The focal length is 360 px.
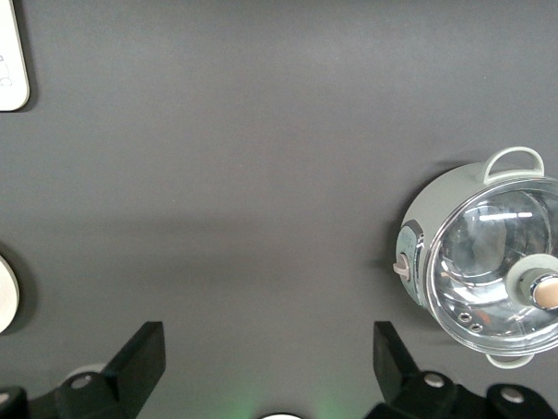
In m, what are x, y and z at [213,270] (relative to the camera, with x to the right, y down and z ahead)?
(-0.110, 0.103, 0.602)

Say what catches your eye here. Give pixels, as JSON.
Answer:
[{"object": "glass lid", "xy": [491, 263]}]

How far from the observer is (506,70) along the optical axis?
0.50 meters

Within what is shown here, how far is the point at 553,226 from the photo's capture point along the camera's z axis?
1.556 feet

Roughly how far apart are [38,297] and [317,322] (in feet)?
1.62

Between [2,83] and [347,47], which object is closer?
[347,47]

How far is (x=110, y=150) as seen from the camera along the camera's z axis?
0.56m

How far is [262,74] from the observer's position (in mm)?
517

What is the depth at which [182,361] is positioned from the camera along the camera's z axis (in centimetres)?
65.1

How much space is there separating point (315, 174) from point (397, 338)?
0.43m

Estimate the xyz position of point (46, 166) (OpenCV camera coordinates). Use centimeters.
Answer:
(-36.9, -6.8, 56.9)

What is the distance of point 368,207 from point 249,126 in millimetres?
222

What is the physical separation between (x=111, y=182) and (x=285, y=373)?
447 mm

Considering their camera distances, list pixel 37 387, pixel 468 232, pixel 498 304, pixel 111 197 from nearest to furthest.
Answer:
pixel 498 304 → pixel 468 232 → pixel 111 197 → pixel 37 387

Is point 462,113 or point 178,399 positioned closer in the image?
point 462,113

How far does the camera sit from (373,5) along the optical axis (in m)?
0.49

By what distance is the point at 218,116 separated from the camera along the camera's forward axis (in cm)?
53.5

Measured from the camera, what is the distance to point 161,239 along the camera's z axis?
0.59m
